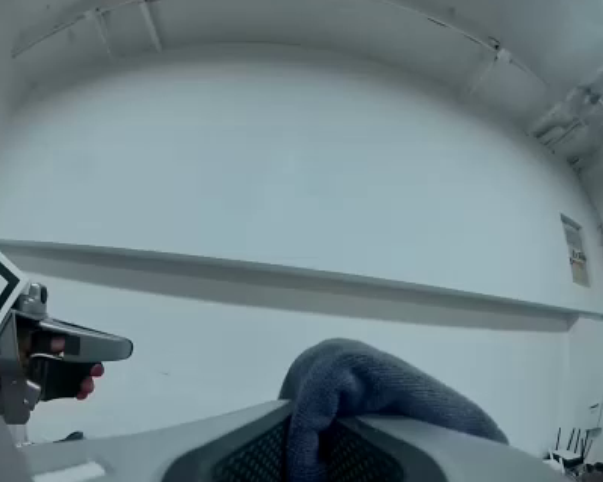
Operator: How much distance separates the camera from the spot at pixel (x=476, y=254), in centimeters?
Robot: ~96.1 cm
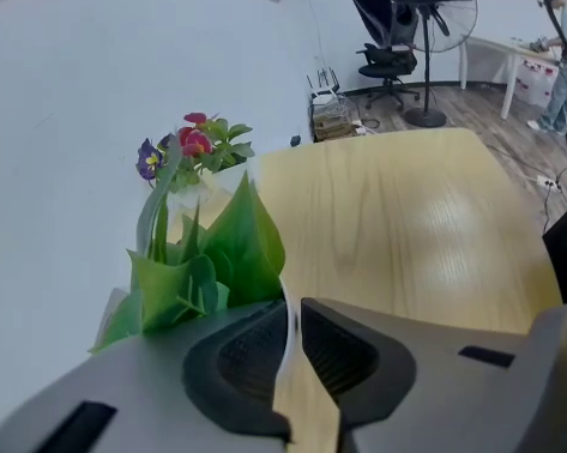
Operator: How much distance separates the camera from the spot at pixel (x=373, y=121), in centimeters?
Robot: ~151.8 cm
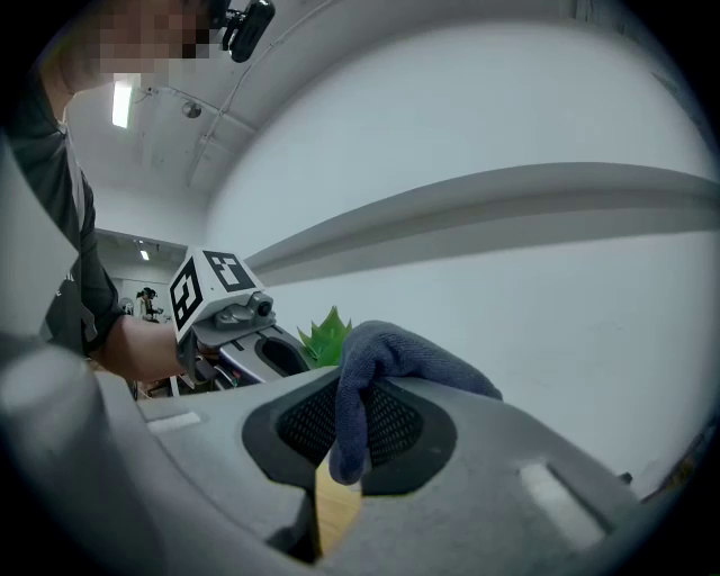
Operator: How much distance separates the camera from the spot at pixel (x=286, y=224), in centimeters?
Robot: ~66.8 cm
